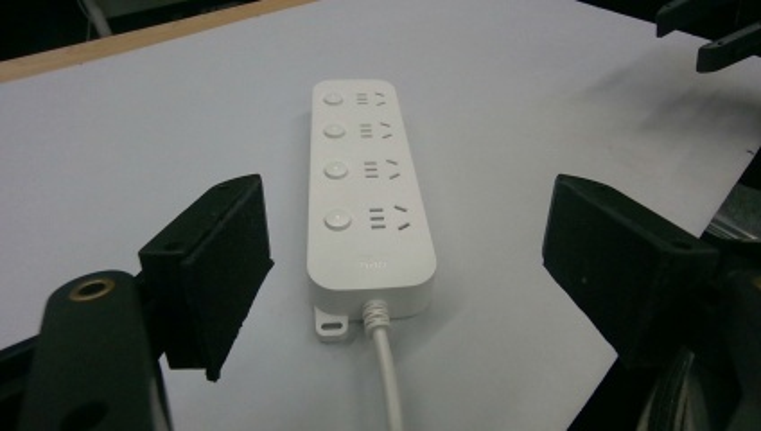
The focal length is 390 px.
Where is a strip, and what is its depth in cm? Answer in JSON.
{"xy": [368, 193], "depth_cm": 23.5}
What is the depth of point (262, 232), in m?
0.102
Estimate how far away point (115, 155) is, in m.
0.297
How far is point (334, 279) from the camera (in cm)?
19.2
